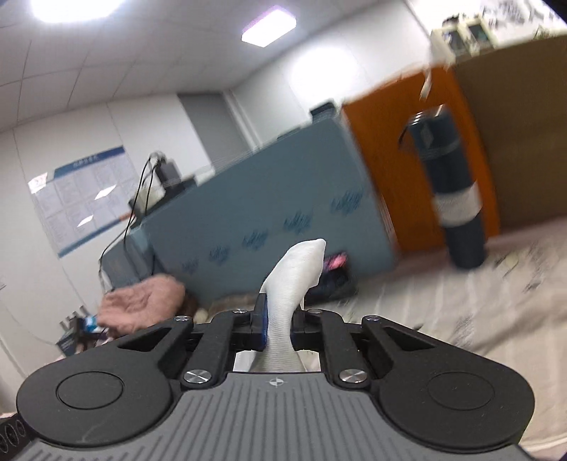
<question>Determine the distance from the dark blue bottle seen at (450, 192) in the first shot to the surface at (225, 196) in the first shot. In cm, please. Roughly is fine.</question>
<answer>35</answer>
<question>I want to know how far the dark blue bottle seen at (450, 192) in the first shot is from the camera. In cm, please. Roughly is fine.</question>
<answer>27</answer>
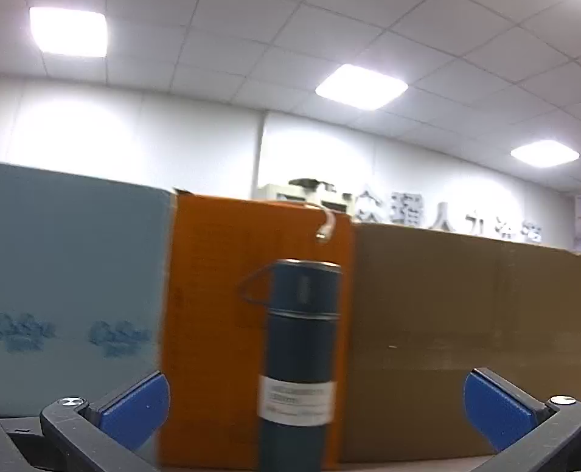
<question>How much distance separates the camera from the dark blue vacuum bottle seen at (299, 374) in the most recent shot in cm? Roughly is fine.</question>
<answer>37</answer>
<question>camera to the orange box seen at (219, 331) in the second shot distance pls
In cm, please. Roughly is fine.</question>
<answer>44</answer>
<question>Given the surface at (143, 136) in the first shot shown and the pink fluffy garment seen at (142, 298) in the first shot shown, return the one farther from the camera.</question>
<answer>surface at (143, 136) in the first shot shown</answer>
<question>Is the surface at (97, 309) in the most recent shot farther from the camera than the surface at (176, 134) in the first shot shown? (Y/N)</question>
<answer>N</answer>
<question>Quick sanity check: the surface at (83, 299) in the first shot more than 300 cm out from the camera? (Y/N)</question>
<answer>N</answer>
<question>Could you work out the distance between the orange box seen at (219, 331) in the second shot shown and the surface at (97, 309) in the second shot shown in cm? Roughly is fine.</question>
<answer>13</answer>
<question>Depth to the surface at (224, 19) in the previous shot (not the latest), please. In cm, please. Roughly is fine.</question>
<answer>202</answer>
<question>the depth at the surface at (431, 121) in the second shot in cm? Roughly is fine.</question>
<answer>413</answer>
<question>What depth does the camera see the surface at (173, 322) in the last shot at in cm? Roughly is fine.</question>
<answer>43</answer>
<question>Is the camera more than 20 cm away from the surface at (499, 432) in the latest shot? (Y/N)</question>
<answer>N</answer>
